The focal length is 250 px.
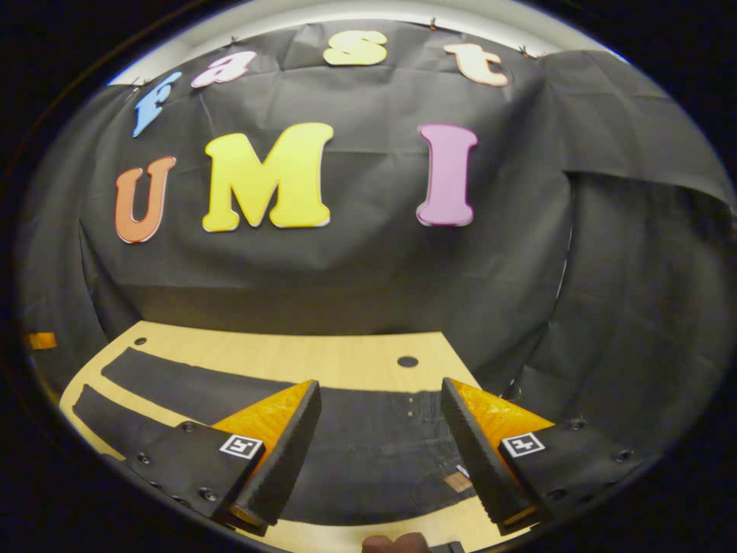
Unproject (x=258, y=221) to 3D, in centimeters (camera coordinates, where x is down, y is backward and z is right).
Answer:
(-15.0, -53.7, -26.5)

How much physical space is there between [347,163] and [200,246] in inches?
17.53

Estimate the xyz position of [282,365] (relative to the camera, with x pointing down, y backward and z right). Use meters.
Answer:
(0.241, -0.529, -0.209)

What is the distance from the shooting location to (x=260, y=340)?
633mm

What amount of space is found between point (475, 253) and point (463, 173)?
0.846ft

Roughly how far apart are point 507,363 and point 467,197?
2.215 ft

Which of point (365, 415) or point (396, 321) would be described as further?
point (396, 321)

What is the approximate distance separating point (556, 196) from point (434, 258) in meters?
0.510

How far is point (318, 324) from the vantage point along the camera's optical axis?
668 mm

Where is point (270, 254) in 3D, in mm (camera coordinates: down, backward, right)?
(-61, -567, -240)

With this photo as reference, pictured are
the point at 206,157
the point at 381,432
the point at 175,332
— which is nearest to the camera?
the point at 381,432

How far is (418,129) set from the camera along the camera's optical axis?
1.772ft

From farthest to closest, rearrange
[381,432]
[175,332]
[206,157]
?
[175,332], [206,157], [381,432]

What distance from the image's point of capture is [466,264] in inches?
26.15

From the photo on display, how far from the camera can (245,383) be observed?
0.431 meters

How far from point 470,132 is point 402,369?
75.0 centimetres

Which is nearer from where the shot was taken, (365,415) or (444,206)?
(365,415)

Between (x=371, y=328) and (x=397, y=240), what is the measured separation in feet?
0.955

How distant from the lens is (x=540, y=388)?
2.229 ft

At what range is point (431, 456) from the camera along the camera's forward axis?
0.280 m

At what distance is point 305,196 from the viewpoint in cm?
54.1

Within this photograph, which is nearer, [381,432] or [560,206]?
[381,432]

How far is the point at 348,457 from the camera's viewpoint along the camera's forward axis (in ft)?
0.922
